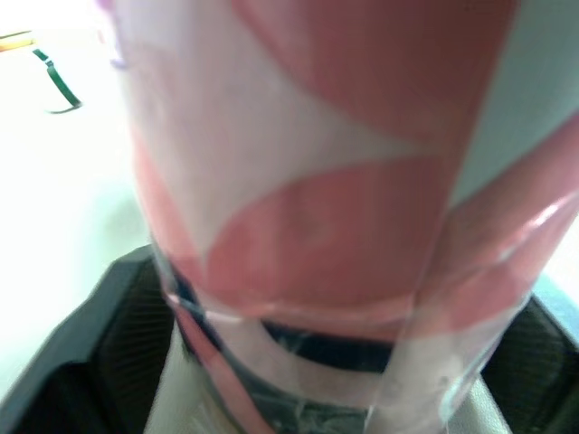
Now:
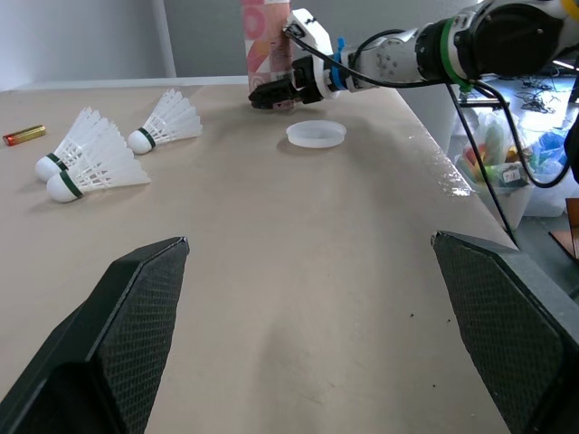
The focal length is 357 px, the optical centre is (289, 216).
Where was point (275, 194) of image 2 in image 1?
hidden
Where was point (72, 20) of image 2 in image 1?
out of view
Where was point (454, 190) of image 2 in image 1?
out of view
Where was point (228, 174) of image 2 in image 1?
hidden
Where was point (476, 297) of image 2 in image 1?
on the gripper
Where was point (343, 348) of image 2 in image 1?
hidden
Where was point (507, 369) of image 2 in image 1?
on the gripper
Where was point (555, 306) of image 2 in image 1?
on the gripper
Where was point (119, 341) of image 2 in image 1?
on the gripper
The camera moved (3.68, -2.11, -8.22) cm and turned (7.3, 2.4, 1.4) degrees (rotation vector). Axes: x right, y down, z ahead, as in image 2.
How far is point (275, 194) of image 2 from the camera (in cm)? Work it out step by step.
Same point in image 1: hidden, so can't triangulate
Estimated depth ≈ 30.8 cm
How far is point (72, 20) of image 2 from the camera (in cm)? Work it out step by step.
Same point in image 1: out of view, so can't triangulate
Estimated depth ≈ 88.4 cm
